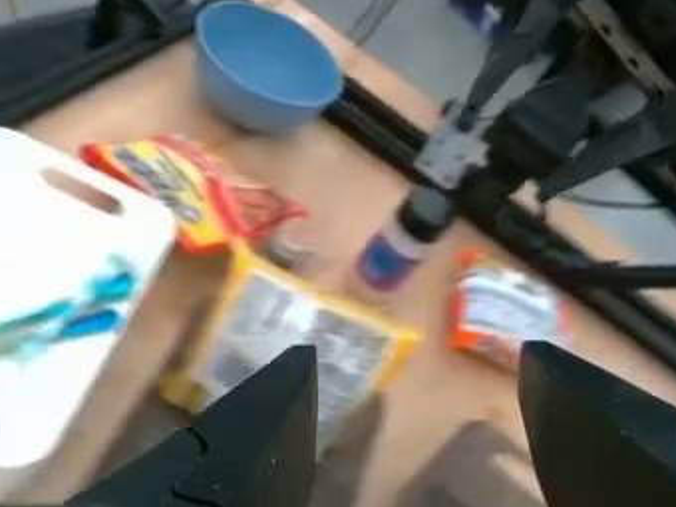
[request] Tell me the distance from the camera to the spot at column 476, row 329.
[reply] 57.7cm
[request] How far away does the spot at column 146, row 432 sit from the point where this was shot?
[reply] 41.8cm
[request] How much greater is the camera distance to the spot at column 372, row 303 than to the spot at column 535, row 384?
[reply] 48.5cm
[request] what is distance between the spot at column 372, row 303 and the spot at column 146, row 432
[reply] 23.7cm
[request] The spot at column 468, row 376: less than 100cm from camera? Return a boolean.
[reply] true
